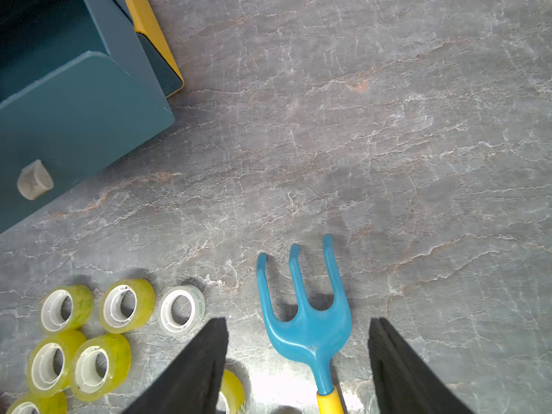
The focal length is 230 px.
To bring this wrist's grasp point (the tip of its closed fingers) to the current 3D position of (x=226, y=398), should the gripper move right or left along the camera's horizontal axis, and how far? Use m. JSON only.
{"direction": "left", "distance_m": 0.048}

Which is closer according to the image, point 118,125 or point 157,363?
point 118,125

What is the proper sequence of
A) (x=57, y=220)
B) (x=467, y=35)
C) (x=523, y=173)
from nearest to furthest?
(x=523, y=173) < (x=467, y=35) < (x=57, y=220)

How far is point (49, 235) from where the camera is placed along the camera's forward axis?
0.956 feet

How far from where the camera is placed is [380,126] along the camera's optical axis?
0.761 feet

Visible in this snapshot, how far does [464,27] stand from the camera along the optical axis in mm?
234

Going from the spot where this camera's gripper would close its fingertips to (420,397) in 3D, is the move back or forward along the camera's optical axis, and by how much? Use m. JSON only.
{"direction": "back", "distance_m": 0.038}

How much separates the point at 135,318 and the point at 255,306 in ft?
0.370

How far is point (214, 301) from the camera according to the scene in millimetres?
233

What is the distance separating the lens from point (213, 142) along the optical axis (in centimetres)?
27.0

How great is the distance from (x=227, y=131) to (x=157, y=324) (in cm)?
20.1

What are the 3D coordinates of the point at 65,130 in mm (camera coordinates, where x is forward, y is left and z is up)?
(158, 132, 45)

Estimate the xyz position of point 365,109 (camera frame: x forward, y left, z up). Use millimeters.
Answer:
(239, -96, 97)

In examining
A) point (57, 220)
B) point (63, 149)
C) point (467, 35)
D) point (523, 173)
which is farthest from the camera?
point (57, 220)

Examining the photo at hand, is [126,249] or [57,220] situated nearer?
[126,249]

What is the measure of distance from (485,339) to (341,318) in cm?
12.0

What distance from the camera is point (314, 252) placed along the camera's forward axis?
0.221 m

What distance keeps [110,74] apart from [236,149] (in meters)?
0.132

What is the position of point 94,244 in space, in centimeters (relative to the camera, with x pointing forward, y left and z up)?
(27.6, 20.0, -3.9)

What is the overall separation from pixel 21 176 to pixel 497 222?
36.1cm

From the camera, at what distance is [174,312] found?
24.1 centimetres

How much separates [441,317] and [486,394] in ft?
0.188

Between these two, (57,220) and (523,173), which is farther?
(57,220)

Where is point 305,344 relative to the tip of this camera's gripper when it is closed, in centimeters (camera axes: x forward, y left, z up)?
(8.9, -1.6, -5.3)

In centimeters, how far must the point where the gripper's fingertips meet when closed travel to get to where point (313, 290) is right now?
12.4

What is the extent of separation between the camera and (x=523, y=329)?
173 millimetres

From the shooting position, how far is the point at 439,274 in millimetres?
194
